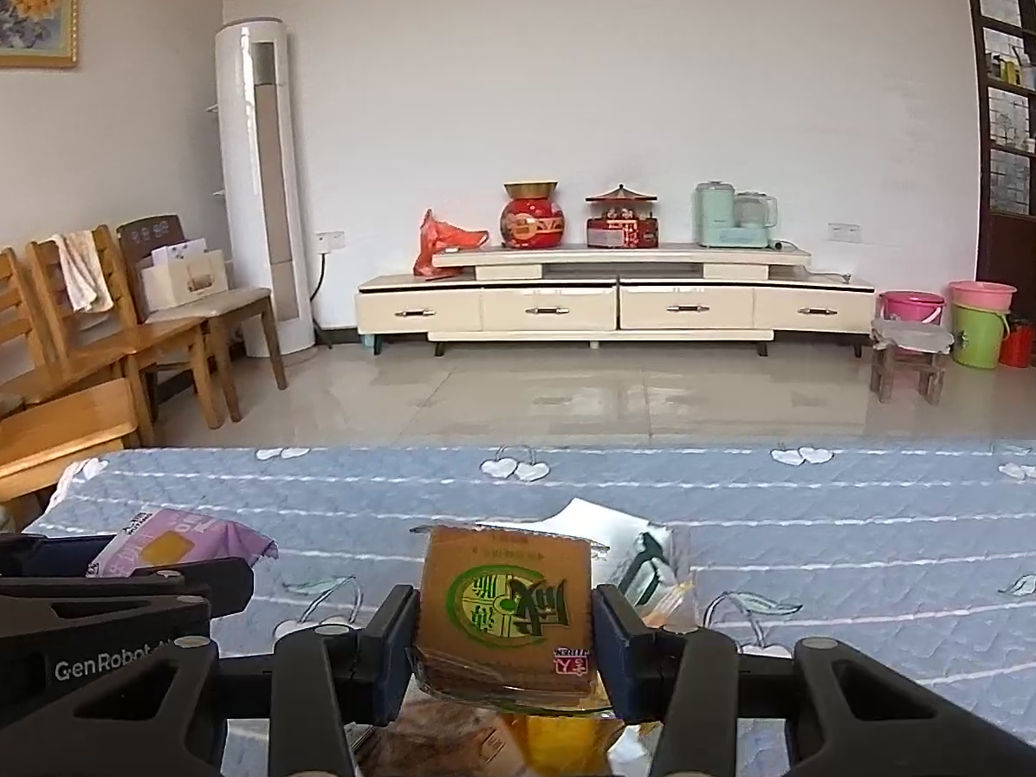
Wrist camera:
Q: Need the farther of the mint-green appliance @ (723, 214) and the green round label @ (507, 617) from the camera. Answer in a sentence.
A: Of the mint-green appliance @ (723, 214) and the green round label @ (507, 617), the camera is farther from the mint-green appliance.
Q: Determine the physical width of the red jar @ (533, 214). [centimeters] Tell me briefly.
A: In reality, the red jar @ (533, 214) is 25.0 cm wide.
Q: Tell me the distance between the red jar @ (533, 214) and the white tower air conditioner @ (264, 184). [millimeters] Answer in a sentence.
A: The white tower air conditioner @ (264, 184) lies at a distance from the red jar @ (533, 214) of about 1128 mm.
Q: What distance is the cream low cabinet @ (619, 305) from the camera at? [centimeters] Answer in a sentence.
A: The estimated depth of the cream low cabinet @ (619, 305) from the camera is 246.4 cm.
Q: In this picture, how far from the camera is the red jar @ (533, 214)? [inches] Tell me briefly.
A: The red jar @ (533, 214) is at a depth of 97.1 in.
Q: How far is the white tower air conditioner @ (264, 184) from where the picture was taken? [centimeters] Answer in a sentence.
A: In camera coordinates, the white tower air conditioner @ (264, 184) has a depth of 239.2 cm.
